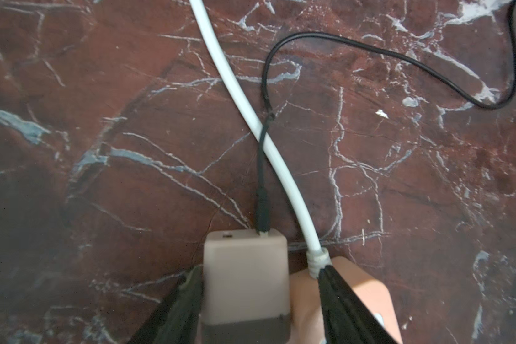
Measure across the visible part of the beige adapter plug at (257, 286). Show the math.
Real size ≈ 3.9 cm
Opposite edges: (204, 286), (289, 286)
Apparent size = 289 - 204 = 85 px
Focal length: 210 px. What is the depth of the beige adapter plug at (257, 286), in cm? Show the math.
Depth = focal length · real size / apparent size = 210 · 3.9 / 85 = 9.6 cm
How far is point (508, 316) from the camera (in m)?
0.15
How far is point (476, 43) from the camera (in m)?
0.17
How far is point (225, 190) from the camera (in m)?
0.12
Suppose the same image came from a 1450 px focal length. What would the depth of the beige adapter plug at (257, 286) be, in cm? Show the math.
Depth = focal length · real size / apparent size = 1450 · 3.9 / 85 = 66.5 cm
